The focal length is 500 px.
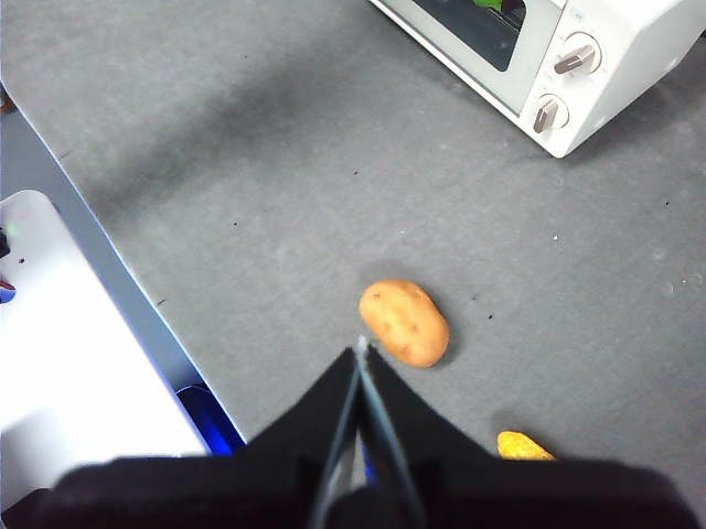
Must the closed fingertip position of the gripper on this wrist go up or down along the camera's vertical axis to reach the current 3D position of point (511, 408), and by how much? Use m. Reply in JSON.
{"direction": "down", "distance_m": 0.105}

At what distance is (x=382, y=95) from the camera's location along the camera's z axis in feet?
1.954

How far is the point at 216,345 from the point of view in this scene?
0.481 metres

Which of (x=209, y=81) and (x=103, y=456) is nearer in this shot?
(x=103, y=456)

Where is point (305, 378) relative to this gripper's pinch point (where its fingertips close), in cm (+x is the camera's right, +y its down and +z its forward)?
(-5.5, 8.0, 34.7)

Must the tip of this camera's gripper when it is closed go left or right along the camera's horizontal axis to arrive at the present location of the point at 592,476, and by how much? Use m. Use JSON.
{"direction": "right", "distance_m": 0.025}

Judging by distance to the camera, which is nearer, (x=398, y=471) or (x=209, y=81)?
(x=398, y=471)

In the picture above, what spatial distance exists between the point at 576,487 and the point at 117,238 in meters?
0.547

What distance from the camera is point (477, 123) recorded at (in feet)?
1.900

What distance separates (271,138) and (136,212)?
0.553 ft

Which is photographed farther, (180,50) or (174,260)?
(180,50)

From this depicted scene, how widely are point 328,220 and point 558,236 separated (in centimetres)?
24.4

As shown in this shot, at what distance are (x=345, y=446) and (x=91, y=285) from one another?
1.577ft

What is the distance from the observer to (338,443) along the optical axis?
91 mm

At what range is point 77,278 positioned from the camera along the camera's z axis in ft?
1.659

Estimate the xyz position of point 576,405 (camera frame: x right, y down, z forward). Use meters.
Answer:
(0.197, 0.131, 0.460)

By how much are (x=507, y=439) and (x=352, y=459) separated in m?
0.353

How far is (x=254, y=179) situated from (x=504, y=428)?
362 mm

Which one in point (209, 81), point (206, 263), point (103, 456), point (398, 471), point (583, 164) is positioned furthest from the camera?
point (209, 81)

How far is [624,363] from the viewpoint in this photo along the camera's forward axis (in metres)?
0.475

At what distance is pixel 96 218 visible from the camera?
532mm

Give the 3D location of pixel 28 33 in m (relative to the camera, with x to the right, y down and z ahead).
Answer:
(-0.425, -0.293, 0.632)

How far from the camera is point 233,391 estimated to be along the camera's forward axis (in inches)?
18.29

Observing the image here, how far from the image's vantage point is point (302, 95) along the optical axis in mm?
596

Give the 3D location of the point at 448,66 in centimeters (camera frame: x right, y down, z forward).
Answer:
(10.1, -23.0, 58.3)

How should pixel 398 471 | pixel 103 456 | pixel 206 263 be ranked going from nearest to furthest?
pixel 398 471
pixel 103 456
pixel 206 263

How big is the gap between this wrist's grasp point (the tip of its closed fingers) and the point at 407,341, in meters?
0.316
